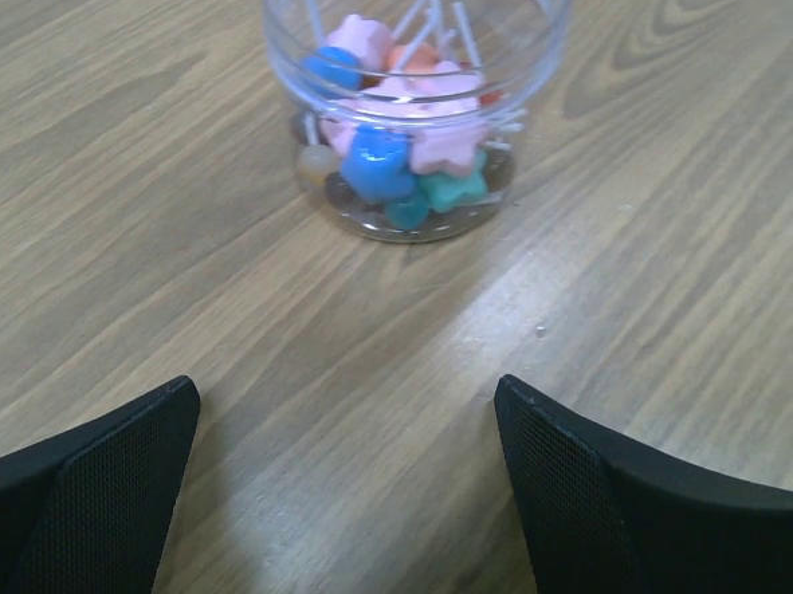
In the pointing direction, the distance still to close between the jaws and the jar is 3.9 in.
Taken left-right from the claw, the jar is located 0.3 in right.
